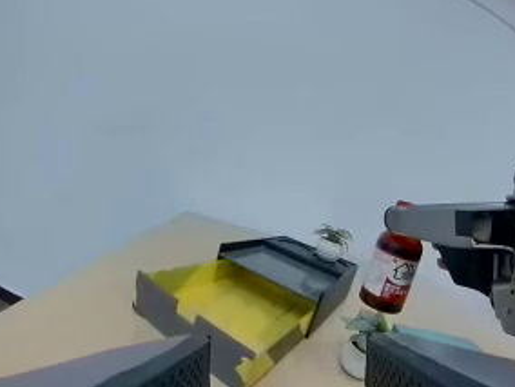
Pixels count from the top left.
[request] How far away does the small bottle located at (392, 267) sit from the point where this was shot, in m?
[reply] Depth: 0.221 metres.
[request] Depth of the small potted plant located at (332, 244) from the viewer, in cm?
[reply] Its depth is about 59.1 centimetres.
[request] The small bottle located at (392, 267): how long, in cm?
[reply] My estimate is 6.7 centimetres.
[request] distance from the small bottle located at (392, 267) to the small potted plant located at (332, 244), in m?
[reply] About 0.372 metres.
